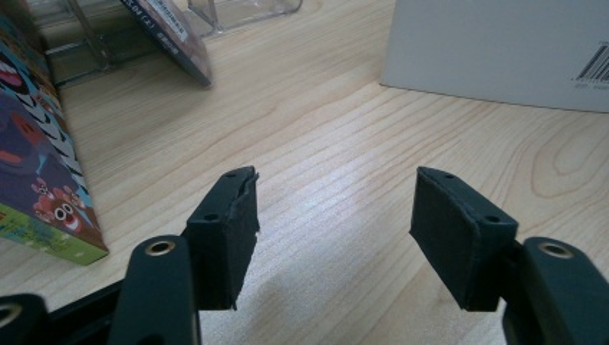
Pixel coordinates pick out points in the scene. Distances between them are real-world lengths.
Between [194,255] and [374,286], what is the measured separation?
0.241 ft

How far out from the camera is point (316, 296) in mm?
114

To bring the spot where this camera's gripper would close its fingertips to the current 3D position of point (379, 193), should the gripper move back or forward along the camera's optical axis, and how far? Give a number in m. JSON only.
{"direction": "forward", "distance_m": 0.031}

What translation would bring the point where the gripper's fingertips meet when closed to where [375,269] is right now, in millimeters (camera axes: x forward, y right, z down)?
(8, 18, 30)

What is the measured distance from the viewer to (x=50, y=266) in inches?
4.76

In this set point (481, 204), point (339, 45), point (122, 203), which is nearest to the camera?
point (481, 204)

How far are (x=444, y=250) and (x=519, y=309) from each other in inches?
0.82

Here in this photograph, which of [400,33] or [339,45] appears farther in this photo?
[339,45]

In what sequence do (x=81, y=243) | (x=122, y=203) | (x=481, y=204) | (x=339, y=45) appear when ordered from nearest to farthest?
(x=481, y=204) < (x=81, y=243) < (x=122, y=203) < (x=339, y=45)

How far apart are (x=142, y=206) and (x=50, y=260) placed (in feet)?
0.125

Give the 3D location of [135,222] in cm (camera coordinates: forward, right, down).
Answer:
(13.4, -7.3, 2.1)

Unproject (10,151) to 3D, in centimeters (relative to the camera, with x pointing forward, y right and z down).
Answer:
(10.6, -10.1, -0.8)

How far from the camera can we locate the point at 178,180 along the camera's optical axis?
0.148m

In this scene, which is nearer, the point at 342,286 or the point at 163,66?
the point at 342,286

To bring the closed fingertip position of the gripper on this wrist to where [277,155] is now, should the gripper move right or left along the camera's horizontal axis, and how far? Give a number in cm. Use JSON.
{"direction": "left", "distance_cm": 2.4}

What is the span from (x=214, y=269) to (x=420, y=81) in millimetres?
169

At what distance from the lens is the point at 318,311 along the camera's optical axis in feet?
0.364

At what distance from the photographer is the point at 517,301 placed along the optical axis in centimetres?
6.3

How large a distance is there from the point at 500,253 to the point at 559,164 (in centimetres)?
12.7

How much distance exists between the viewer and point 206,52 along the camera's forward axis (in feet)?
0.690

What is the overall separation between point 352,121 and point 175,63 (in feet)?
0.423

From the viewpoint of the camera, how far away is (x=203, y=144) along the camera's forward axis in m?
0.164

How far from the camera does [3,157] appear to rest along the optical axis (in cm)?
10.0

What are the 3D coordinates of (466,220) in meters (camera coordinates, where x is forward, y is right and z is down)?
(0.070, 0.036, 0.011)

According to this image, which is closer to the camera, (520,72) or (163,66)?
(520,72)

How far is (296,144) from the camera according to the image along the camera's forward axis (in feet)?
0.538

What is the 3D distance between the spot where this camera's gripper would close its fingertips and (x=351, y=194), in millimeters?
32
